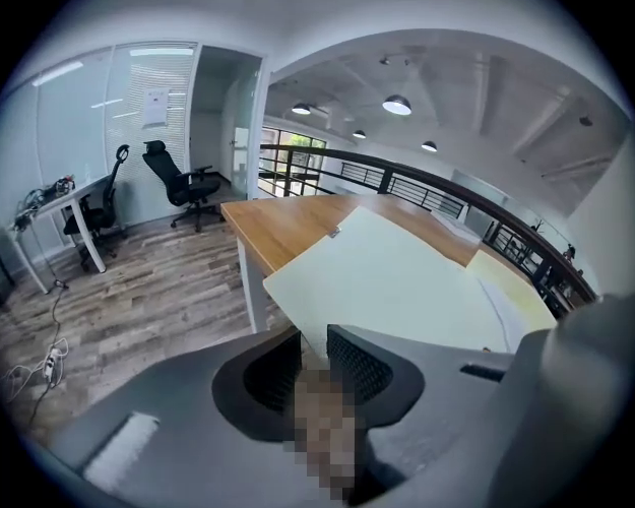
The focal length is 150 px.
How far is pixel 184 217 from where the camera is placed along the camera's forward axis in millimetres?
1556

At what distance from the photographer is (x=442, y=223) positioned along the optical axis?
60.7 cm

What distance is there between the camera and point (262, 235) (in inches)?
9.49

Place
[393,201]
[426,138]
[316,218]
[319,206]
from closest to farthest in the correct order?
[316,218] < [319,206] < [393,201] < [426,138]

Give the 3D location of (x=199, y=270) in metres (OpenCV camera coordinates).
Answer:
(-0.989, 0.144, 1.101)

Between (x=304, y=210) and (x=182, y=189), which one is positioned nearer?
(x=304, y=210)

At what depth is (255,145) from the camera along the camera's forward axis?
6.441 feet

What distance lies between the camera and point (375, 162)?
1063mm

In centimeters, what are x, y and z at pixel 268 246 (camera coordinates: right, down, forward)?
(-7.3, -1.1, 22.2)

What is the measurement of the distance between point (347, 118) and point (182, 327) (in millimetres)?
6613

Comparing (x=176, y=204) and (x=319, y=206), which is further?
(x=176, y=204)

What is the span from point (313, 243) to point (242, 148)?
2.848 metres

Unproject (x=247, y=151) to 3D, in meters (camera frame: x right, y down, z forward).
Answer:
(-1.091, -1.593, 2.004)

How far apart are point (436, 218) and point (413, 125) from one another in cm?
677.8

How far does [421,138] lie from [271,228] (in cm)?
736.3

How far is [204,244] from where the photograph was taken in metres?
1.369

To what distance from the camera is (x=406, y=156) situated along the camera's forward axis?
523.0 centimetres

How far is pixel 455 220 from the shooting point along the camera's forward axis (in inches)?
24.01

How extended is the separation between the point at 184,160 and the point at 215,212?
87.8cm

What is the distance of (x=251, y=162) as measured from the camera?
208.4 centimetres

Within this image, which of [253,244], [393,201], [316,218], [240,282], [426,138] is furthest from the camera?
[426,138]

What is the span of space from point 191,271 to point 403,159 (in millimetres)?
7587

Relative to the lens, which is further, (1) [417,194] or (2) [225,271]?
(1) [417,194]
